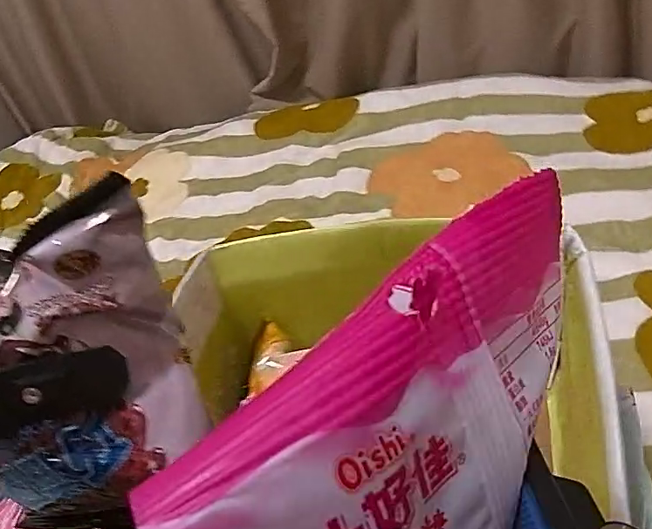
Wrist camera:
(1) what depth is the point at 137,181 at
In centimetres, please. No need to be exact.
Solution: About 120 cm
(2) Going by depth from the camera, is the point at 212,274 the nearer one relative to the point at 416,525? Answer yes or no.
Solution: No
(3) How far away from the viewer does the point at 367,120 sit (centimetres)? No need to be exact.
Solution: About 110 cm
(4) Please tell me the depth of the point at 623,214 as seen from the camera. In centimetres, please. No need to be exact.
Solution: About 68 cm
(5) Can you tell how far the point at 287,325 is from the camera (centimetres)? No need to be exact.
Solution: About 38 cm
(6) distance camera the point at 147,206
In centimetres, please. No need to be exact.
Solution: About 113 cm
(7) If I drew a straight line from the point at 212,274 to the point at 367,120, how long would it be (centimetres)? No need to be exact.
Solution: About 81 cm
